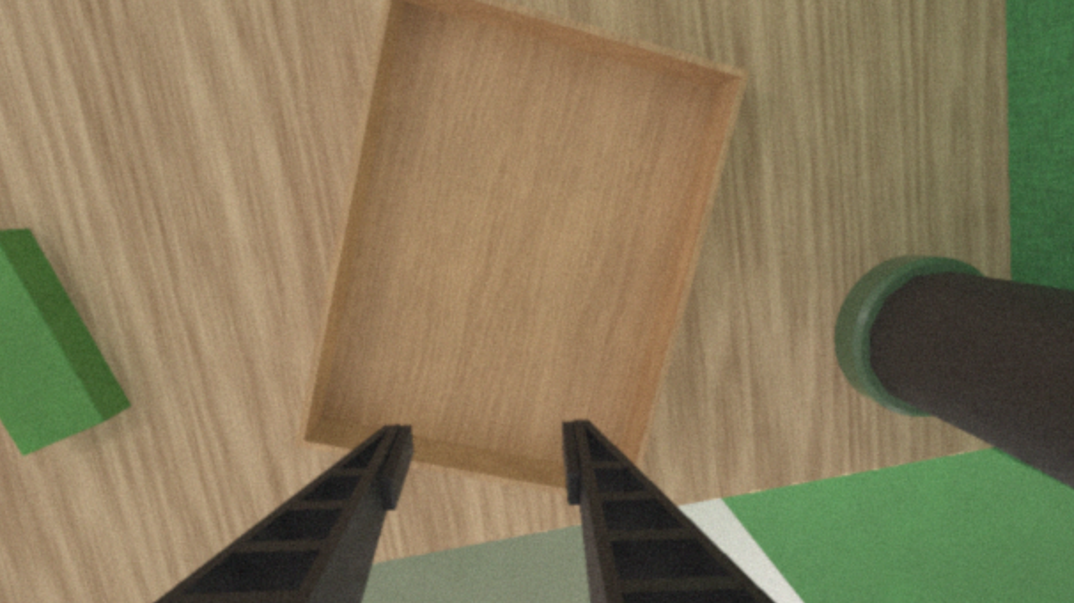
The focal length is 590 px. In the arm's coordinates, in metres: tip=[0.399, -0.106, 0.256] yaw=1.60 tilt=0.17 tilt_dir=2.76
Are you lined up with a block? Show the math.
Block: pixel (36, 346)
Where the gripper would land: (487, 299)
Error right in the image: about -0.208 m
Error up in the image: about -0.011 m
Image right, in the arm's axes = (cos(yaw), sin(yaw)) = (cos(1.60), sin(1.60)) = (-0.029, 1.000)
Image up, in the arm's axes = (-sin(yaw), cos(yaw)) = (-1.000, -0.029)
Move = error right * image right + error up * image up = -0.208 * (-0.029, 1.000) + (-0.011) * (-1.000, -0.029) = (0.017, -0.208) m
New position = tip + move = (0.399, -0.106) + (0.017, -0.208) = (0.416, -0.314) m
Distance to move = sqrt(0.017^2 + (-0.208)^2) = 0.209 m
Lined up (within 0.02 m)? 0.209 >= 0.02, so no
